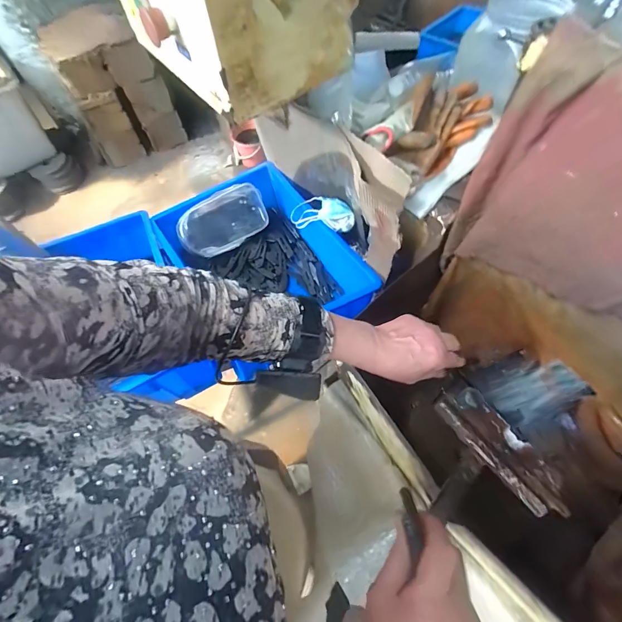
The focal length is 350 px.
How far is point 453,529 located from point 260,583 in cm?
36.1

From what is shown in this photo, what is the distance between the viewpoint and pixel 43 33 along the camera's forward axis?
5.419 feet

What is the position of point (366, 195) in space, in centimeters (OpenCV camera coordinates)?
(8.5, -17.6, 53.9)

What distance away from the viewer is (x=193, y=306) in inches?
11.78

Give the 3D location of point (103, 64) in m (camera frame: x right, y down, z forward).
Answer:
(-0.954, -1.133, 1.629)

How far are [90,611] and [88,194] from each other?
2365mm

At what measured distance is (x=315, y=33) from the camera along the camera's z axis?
427 mm

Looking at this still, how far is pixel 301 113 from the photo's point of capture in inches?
24.00

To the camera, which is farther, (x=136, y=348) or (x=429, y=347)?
(x=429, y=347)

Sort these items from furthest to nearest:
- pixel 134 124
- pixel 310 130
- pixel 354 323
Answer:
pixel 134 124
pixel 310 130
pixel 354 323

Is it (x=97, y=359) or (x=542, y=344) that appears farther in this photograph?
(x=542, y=344)

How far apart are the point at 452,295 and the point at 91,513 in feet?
1.79

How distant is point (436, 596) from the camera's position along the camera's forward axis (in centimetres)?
24.2

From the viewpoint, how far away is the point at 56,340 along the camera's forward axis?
0.19 meters

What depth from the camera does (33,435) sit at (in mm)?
156

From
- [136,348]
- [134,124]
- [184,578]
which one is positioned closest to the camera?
[184,578]

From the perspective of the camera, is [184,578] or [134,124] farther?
[134,124]

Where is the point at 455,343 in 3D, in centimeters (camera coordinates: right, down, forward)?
(18.4, 4.2, 45.2)

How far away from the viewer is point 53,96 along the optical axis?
1.91m

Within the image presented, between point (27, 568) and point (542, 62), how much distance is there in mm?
582

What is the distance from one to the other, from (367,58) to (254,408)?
1187 millimetres

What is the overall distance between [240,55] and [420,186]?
315 mm

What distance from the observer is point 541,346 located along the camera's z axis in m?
0.46
